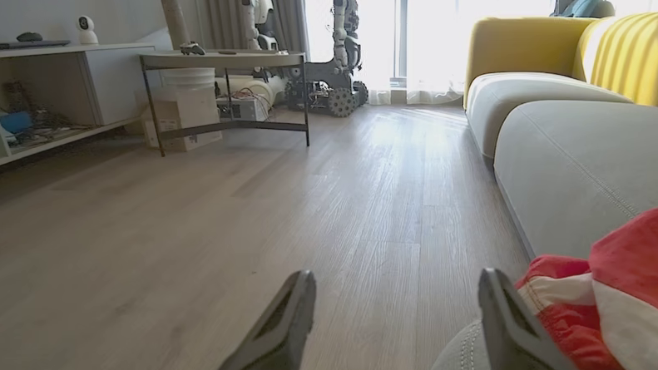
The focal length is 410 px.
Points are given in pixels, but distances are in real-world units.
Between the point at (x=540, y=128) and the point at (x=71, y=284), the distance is 128 cm.
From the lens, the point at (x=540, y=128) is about 104 cm away.
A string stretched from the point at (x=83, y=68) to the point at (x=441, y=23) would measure 277 cm.
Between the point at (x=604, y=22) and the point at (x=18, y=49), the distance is 273 cm.
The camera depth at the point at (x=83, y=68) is 206 cm.
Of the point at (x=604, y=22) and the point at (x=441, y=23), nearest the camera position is the point at (x=604, y=22).
